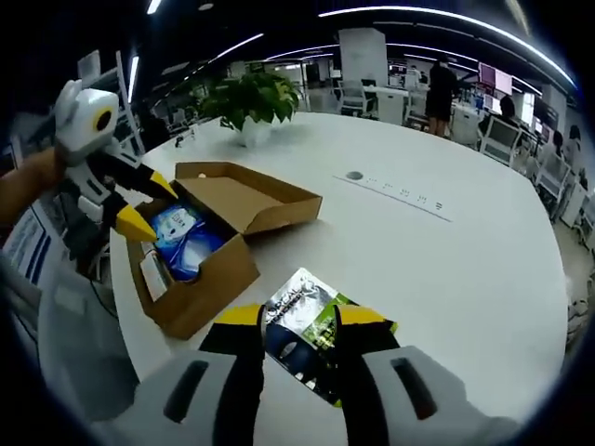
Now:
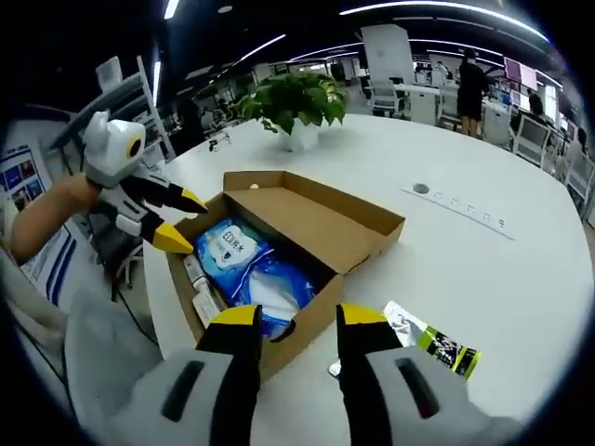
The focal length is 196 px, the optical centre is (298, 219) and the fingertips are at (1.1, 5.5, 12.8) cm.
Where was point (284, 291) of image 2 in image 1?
[206, 253]
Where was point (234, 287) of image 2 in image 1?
[173, 254]
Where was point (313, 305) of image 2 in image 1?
[217, 256]
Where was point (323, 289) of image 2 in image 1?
[225, 244]
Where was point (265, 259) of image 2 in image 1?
[198, 230]
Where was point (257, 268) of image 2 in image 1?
[190, 238]
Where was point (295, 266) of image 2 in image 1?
[217, 233]
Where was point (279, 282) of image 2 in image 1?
[204, 247]
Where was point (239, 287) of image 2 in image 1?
[176, 253]
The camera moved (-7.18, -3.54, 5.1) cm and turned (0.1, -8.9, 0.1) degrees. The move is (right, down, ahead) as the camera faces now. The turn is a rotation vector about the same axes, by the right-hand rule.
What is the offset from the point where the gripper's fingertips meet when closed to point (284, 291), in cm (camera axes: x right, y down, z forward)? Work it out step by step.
Same point in image 1: (206, 253)
Lens distortion: too large to triangulate
Depth ≈ 22.1 cm
Right of the camera ≈ -1.7 cm
Down from the camera ≈ 8.5 cm
Offset = (right, down, depth) − fingertips = (-1.7, 8.5, 22.1) − (1.1, 5.5, 12.8) = (-2.8, 3.0, 9.3) cm
Would closing now pinch that exact spot? no
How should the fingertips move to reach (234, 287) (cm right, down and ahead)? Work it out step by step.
Same point in image 1: (173, 254)
Lens distortion: large, but it has little effect on this depth
With the camera's turn undone = (173, 254) rotated by (-0.1, 8.9, -0.1) degrees = (212, 252)
Shift in y = 252 − 287 = -35 px
Pixels from centre = 252 − 219 = 33 px
Depth = (focal length × move down − pixels from centre × move ahead) ÷ shift = (196 × (-3.54) − 33 × 5.1) ÷ (-35) = (-693.84 − 168.3) ÷ (-35) = -862.14 ÷ (-35) = 24.6 cm
Right of the camera ≈ -8.6 cm
Down from the camera ≈ 9.3 cm
Offset = (right, down, depth) − fingertips = (-8.6, 9.3, 24.6) − (1.1, 5.5, 12.8) = (-9.7, 3.8, 11.8) cm
Would closing now pinch that exact spot? no
